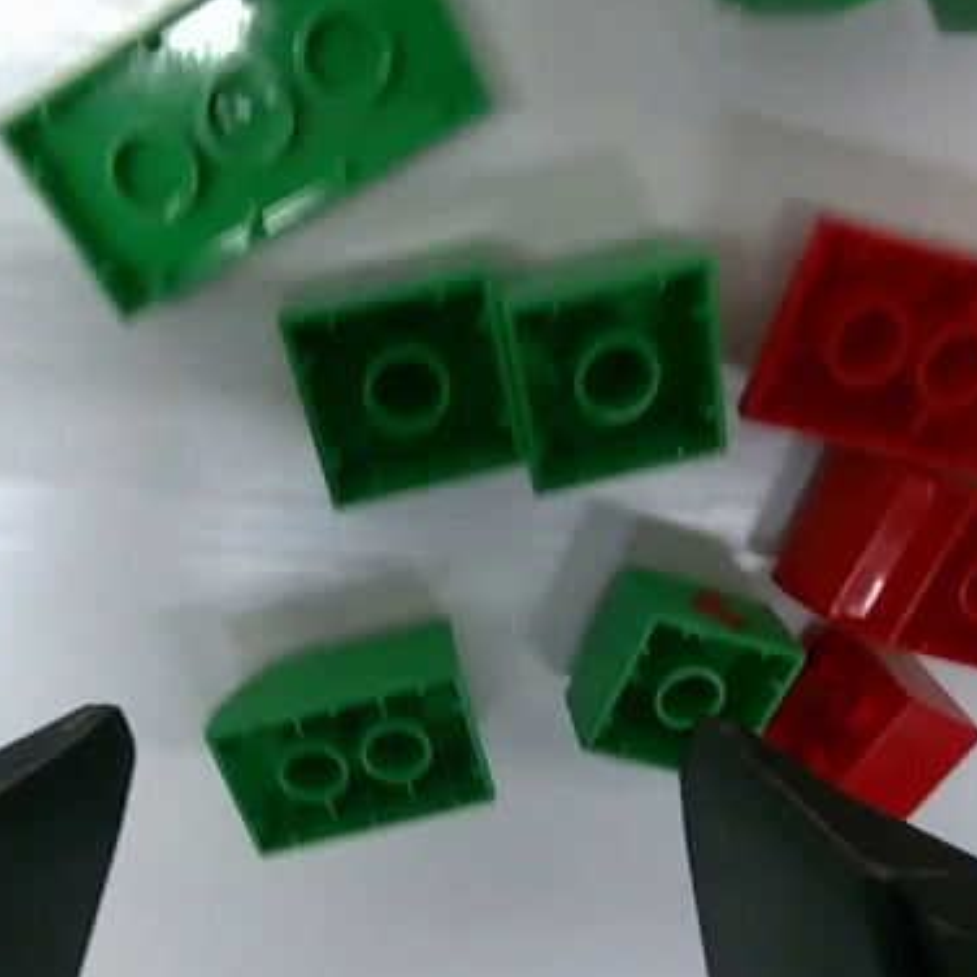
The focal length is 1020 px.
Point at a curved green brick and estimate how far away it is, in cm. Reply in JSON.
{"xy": [354, 739], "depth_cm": 18.9}
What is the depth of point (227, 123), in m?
0.143
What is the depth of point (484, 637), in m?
0.203
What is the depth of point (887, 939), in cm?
7.6
